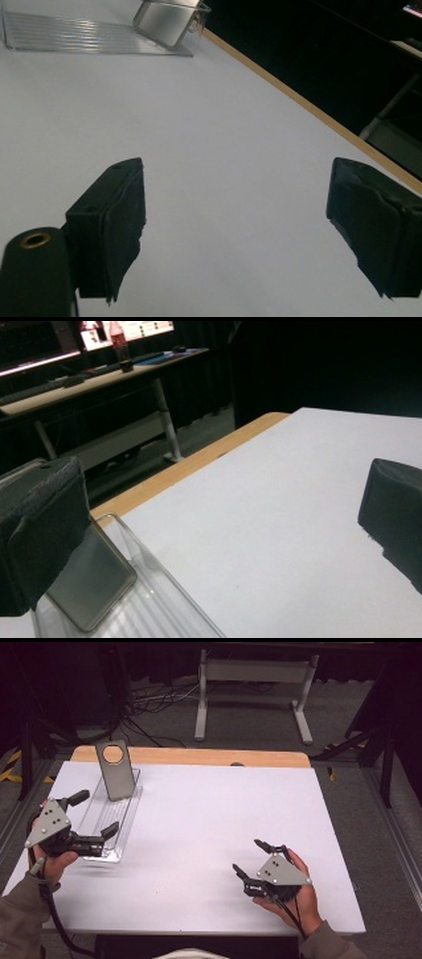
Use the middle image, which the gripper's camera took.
the surface at (x=154, y=542) depth value: 0.373 metres
the smartphone at pixel (x=91, y=581) depth value: 0.284 metres
the surface at (x=15, y=600) depth value: 0.060 metres
the surface at (x=120, y=359) depth value: 1.303 metres
the surface at (x=315, y=506) depth value: 0.379 metres
the surface at (x=227, y=447) depth value: 0.628 metres
the surface at (x=193, y=402) distance from viewpoint: 2.559 metres
